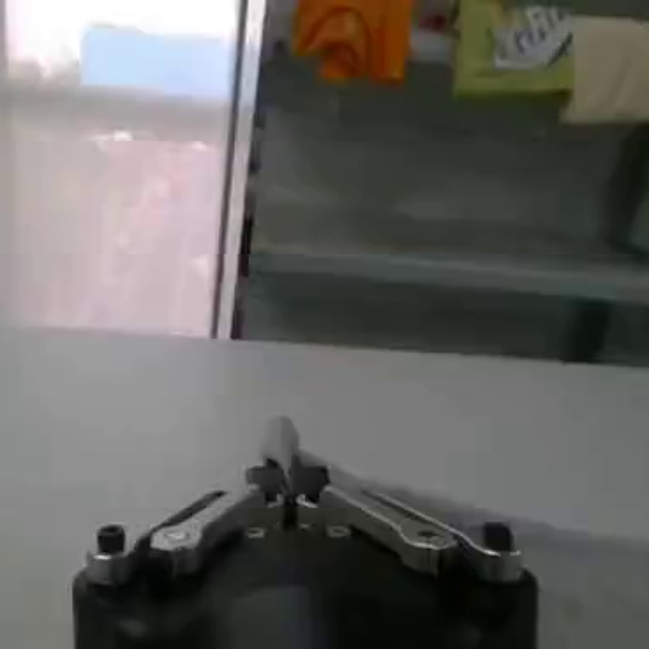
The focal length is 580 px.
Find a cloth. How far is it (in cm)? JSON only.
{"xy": [351, 32], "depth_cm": 87.0}
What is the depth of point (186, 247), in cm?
159.2
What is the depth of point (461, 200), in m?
1.38
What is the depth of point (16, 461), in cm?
30.4
